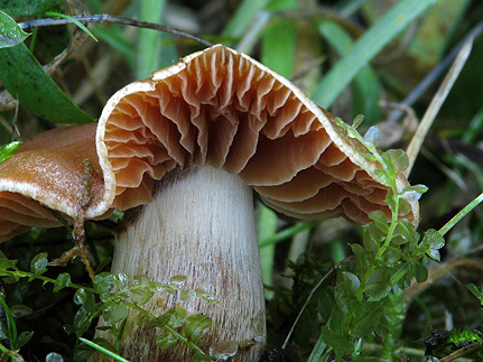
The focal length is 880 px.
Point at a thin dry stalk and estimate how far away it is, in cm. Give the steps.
Pixel: (436, 104)
Edges: (405, 174), (470, 40)
Apparent size = sqrt((470 - 405)**2 + (174 - 40)**2) = 149 px
True size ~ 2.7 cm
Depth = focal length * true size / apparent size = 880 * 2.7 / 149 = 15.9 cm
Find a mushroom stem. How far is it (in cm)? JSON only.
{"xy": [206, 260], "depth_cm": 13.5}
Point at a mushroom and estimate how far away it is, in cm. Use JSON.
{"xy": [192, 189], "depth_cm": 13.8}
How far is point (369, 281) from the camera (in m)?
0.119
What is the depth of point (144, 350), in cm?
12.9
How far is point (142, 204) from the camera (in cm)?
13.9
